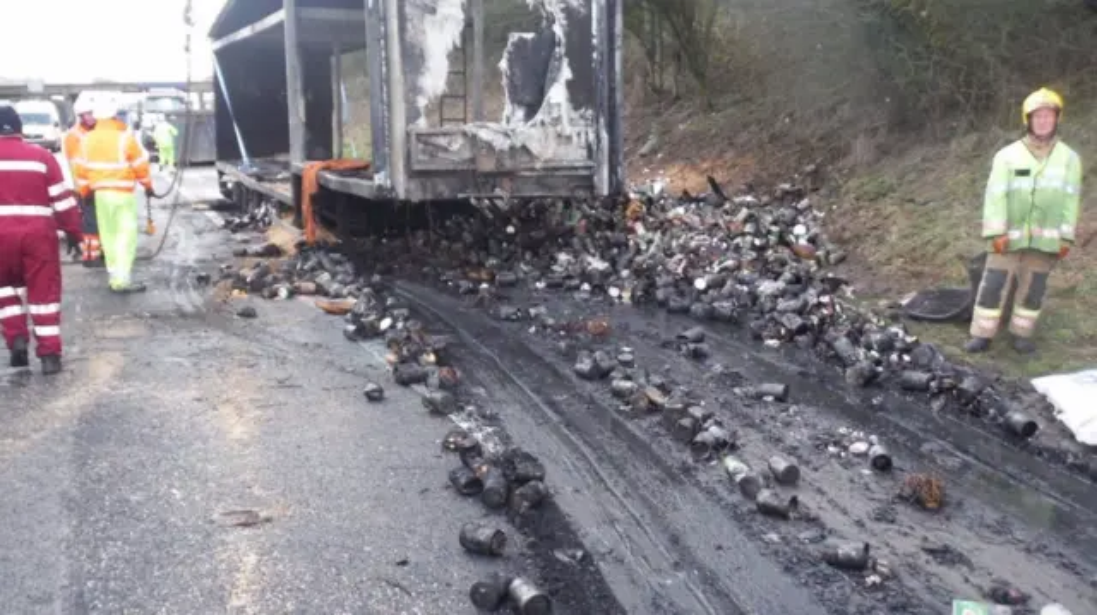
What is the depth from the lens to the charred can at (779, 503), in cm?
384.8
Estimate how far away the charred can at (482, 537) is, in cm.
350.8
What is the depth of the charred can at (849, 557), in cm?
340.8
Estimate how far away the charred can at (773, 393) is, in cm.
530.1
